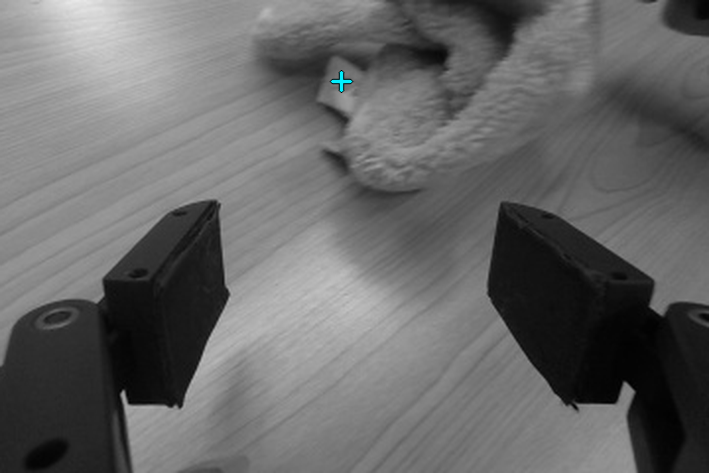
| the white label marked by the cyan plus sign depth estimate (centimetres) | 19 |
